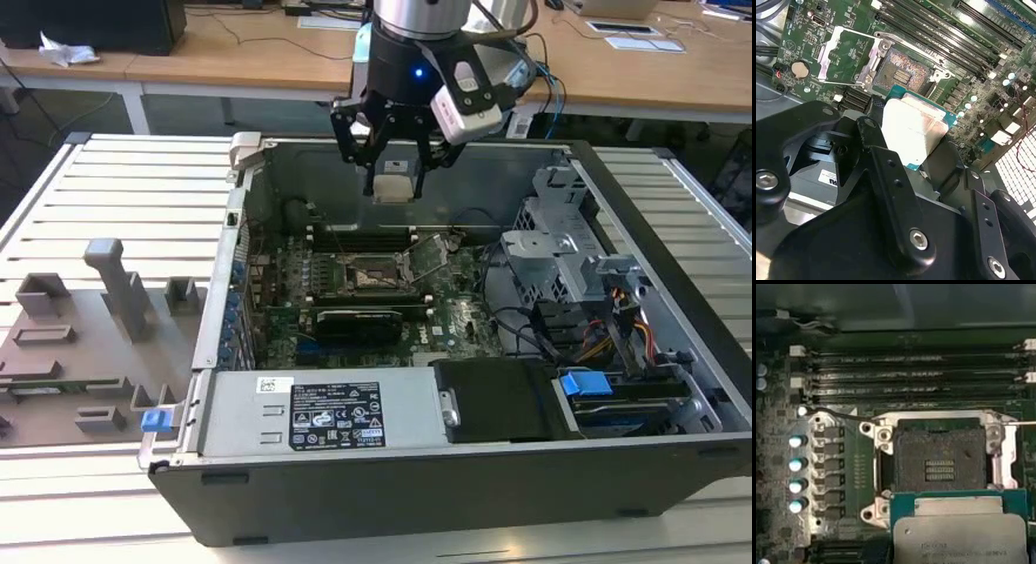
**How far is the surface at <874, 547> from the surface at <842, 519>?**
16.5cm

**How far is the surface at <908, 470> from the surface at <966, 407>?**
5.4cm

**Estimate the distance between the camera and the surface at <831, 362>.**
31.1cm

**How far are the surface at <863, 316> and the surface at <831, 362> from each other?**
4.2cm

